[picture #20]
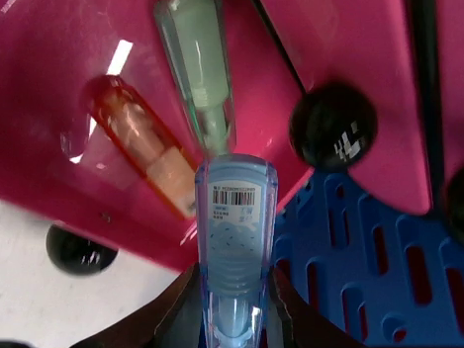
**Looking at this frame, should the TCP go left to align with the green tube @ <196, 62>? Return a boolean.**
True

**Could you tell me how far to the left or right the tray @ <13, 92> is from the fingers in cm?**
8.1 left

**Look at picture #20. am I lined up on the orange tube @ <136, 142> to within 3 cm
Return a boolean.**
False

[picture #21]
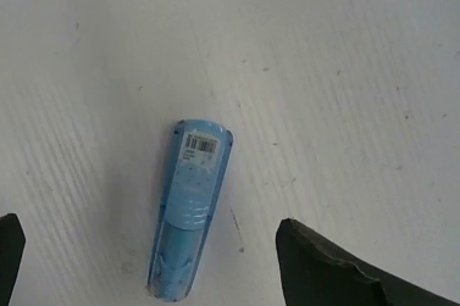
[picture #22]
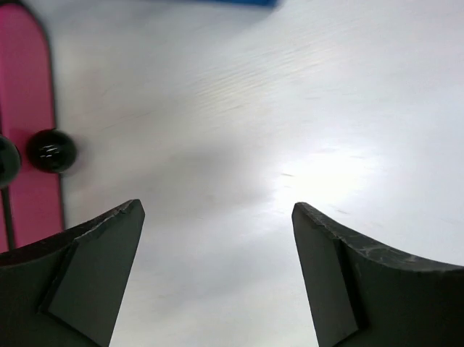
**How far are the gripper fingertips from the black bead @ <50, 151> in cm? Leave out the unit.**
12.2

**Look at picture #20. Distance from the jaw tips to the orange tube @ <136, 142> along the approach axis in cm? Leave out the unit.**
5.1

